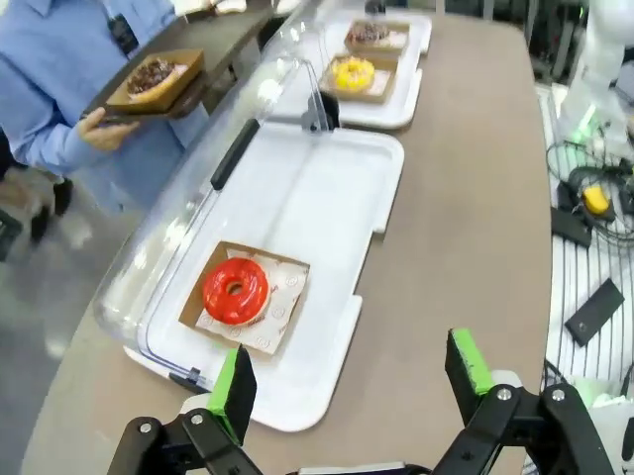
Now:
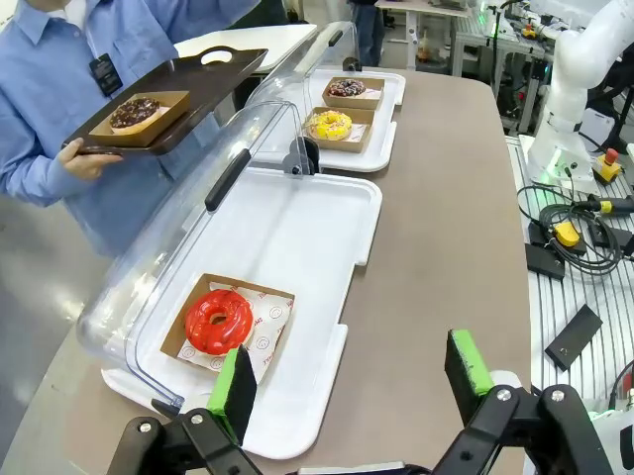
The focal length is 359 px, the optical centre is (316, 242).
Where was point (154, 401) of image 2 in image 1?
[170, 374]
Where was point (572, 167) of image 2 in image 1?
[605, 126]
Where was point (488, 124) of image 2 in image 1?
[519, 75]
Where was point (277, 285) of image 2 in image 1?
[293, 253]
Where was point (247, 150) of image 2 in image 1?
[255, 120]
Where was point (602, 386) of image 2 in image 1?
[618, 367]
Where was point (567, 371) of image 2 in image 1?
[584, 347]
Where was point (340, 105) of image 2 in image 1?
[362, 51]
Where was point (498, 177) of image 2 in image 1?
[528, 137]
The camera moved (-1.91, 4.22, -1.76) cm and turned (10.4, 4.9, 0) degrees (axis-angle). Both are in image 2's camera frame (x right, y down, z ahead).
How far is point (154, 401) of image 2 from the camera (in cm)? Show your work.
Match in image 1: (170, 374)
Lens distortion: too large to triangulate
Depth: about 33.9 cm
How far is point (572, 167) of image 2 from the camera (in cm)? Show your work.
Match in image 1: (605, 126)
Lens distortion: too large to triangulate
Depth: about 79.2 cm
